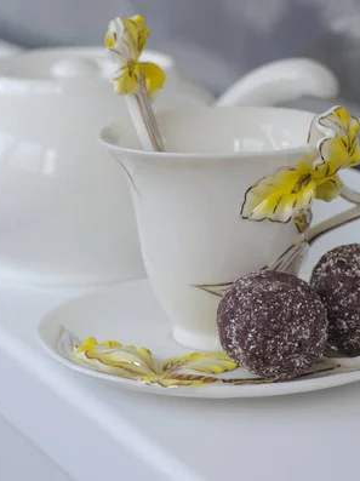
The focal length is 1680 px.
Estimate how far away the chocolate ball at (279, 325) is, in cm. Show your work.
Endpoints: (216, 325), (328, 325)
True size ≈ 3.8 cm
Apparent size = 328 - 216 = 112 px
Depth = focal length × true size / apparent size = 1680 × 3.8 / 112 = 57.0 cm
